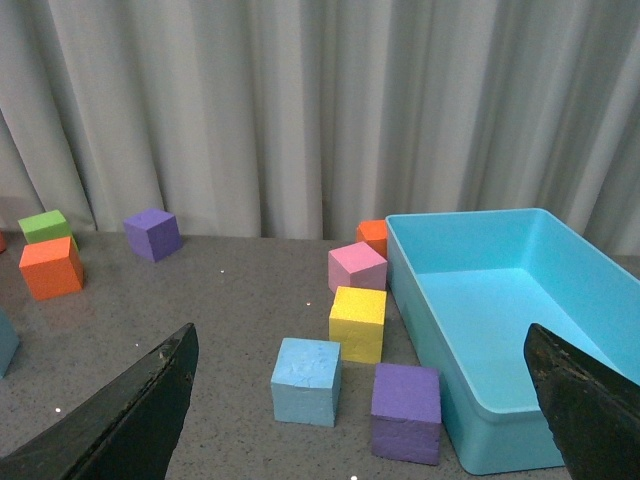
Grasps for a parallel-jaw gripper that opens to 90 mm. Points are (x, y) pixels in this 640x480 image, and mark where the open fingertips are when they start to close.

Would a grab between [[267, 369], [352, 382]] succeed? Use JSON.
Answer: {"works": true}

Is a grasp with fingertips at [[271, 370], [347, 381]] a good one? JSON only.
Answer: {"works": true}

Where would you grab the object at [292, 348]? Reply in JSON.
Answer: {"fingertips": [[268, 378], [348, 386]]}

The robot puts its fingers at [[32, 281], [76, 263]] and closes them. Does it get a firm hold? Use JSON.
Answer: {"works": false, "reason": "too_narrow"}

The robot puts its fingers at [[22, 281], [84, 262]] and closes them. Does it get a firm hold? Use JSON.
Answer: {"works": true}

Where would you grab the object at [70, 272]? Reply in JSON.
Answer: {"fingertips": [[21, 278], [86, 256]]}

